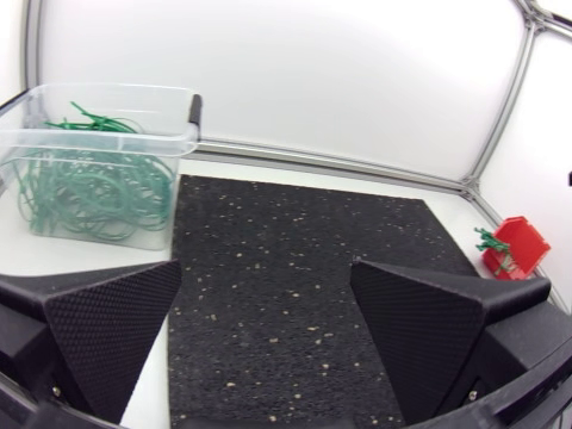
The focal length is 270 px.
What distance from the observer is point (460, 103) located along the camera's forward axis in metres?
0.649

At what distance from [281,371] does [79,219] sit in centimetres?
29.8

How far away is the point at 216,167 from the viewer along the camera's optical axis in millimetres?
535

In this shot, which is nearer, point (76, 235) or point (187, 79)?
point (76, 235)

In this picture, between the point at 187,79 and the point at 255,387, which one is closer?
the point at 255,387

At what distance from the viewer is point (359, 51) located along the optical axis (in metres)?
0.503

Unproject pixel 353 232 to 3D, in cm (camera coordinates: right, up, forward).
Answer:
(12.0, -3.4, 47.0)

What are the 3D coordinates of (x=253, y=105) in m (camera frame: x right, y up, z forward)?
(-0.068, 0.231, 0.537)

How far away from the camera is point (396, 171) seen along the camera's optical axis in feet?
2.344

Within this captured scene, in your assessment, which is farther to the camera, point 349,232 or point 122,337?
point 349,232

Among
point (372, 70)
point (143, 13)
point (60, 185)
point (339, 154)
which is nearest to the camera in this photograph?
point (60, 185)

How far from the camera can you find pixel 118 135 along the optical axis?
0.202 metres

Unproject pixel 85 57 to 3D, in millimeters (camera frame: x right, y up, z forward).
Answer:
(-399, 309, 360)

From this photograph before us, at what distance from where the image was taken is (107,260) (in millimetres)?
291

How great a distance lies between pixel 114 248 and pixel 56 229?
9.2 centimetres

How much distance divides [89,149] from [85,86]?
0.197 meters

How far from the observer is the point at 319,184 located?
0.597 metres

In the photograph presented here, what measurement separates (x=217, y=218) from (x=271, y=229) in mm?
84

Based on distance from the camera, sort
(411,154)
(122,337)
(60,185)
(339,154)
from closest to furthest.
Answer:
1. (122,337)
2. (60,185)
3. (339,154)
4. (411,154)

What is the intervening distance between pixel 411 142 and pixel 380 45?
0.302 m

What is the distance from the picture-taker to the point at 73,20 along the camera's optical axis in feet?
0.974

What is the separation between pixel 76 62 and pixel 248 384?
623 millimetres

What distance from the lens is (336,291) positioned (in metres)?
0.357
